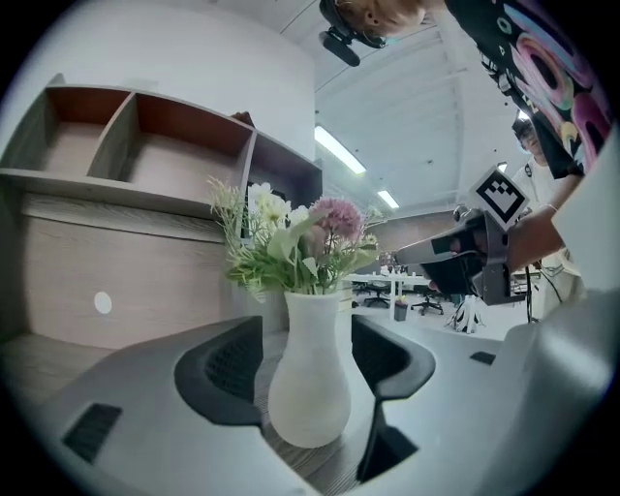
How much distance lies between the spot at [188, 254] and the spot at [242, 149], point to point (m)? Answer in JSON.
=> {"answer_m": 0.290}
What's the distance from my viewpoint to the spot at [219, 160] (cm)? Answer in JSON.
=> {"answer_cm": 32.9}
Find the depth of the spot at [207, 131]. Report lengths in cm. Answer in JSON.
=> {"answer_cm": 25.1}
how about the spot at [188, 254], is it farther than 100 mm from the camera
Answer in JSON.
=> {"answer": true}
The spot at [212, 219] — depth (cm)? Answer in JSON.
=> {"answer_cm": 28.9}
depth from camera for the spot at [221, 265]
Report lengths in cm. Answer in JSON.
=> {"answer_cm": 31.0}
